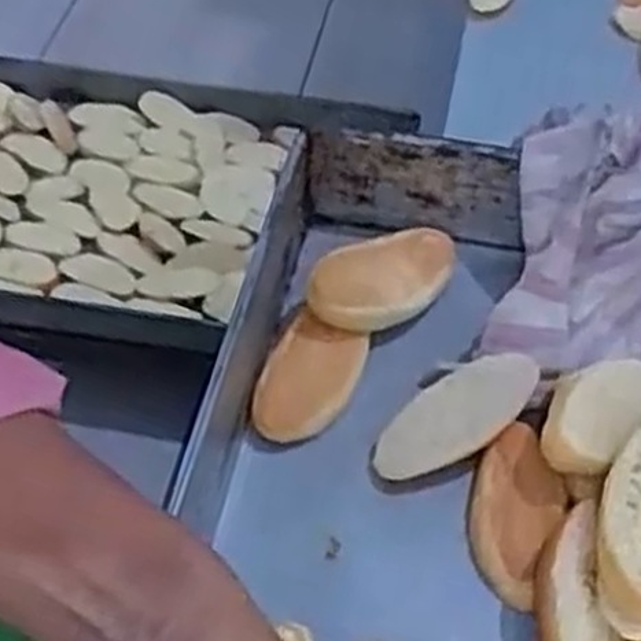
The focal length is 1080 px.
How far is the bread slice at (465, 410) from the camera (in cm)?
49.4
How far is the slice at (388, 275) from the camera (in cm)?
53.7
